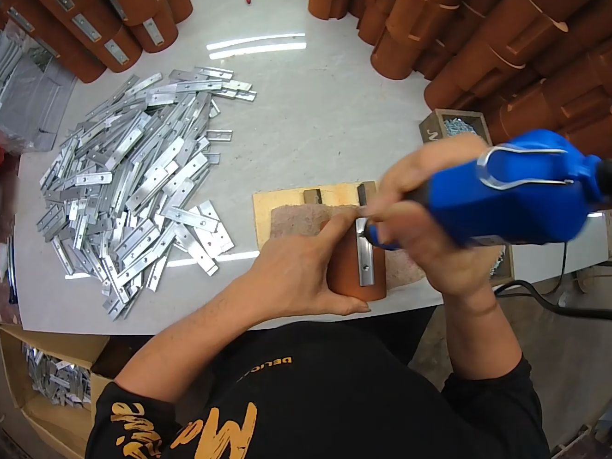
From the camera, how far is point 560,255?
1.478 feet

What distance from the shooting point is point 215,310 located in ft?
0.894

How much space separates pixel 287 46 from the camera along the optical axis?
0.446 metres

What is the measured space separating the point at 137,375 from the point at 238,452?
0.548 ft

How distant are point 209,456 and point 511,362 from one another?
30.8 centimetres

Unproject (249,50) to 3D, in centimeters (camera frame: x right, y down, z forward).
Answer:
(-10.3, -33.1, 44.2)

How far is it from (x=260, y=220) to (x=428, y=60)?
0.412 meters

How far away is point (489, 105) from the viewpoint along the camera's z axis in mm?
383

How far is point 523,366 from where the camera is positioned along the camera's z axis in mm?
232

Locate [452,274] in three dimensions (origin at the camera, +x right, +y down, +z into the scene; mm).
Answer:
(72, 21, 126)

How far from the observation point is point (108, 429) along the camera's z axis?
18.0cm

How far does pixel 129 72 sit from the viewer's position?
414mm

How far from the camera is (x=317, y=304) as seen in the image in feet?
0.938

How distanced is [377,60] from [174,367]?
1.801 feet

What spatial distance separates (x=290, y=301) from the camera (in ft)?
0.894

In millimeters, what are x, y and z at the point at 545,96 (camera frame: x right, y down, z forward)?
(315, -188, 247)
